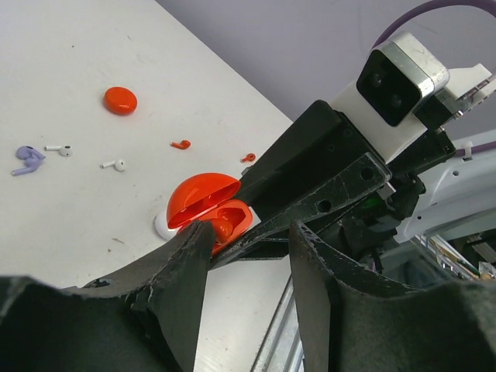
Is the red disc at (x=121, y=101) on the left or right of the gripper as seen in the photo?
left
Forward gap along the tool axis between gripper tips and the red disc at (x=121, y=101)? (Unit: mm)
321 millimeters
